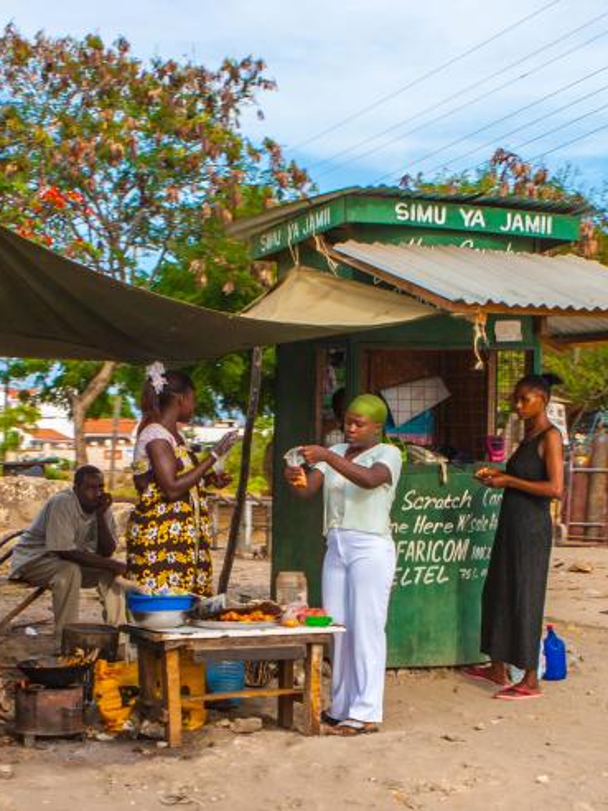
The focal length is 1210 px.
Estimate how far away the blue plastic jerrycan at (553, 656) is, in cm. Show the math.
Edges: (552, 625), (551, 681)
Physical span ≈ 33.2 cm
Span in the image = sqrt((552 - 551)^2 + (681 - 625)^2) = 56 px
Distance = focal length * physical span / span in the image = 1210 * 33.2 / 56 = 717.4 cm
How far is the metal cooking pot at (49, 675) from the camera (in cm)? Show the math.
Edges: (19, 672), (91, 672)
Physical span ≈ 33.7 cm
Span in the image = 91 - 19 = 72 px
Distance = focal length * physical span / span in the image = 1210 * 33.7 / 72 = 566.3 cm
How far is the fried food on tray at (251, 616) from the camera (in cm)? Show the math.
Edges: (218, 616), (278, 615)
Physical span ≈ 29.6 cm
Span in the image = sqrt((278 - 218)^2 + (616 - 615)^2) = 60 px
Distance = focal length * physical span / span in the image = 1210 * 29.6 / 60 = 596.9 cm
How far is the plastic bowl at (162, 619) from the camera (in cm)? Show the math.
Edges: (133, 621), (187, 619)
Physical span ≈ 25.5 cm
Span in the image = sqrt((187 - 133)^2 + (621 - 619)^2) = 54 px
Distance = focal length * physical span / span in the image = 1210 * 25.5 / 54 = 571.4 cm
